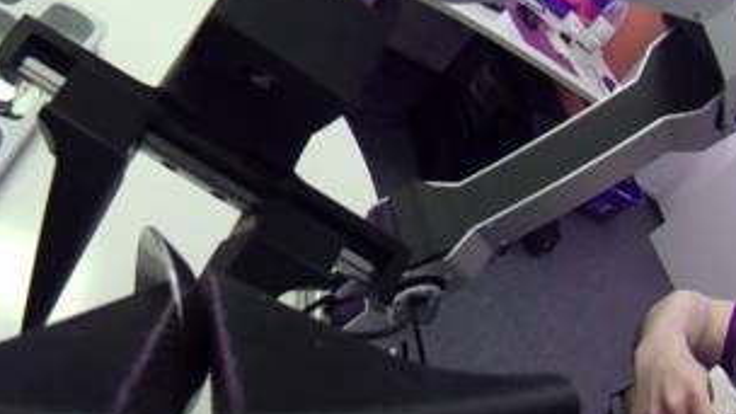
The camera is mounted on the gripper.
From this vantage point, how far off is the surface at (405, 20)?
237.4 cm.
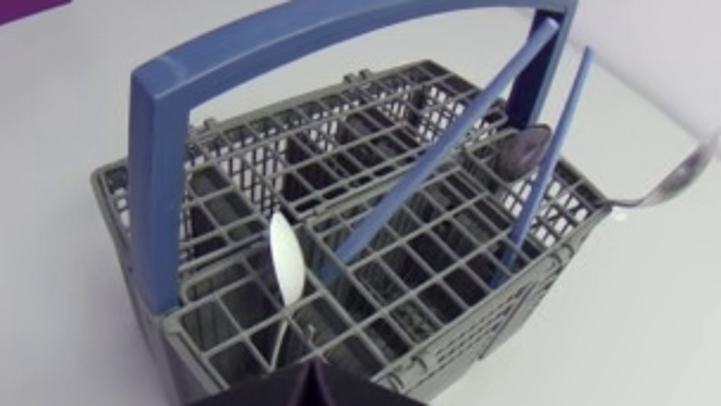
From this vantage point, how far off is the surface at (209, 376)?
16.4 cm.
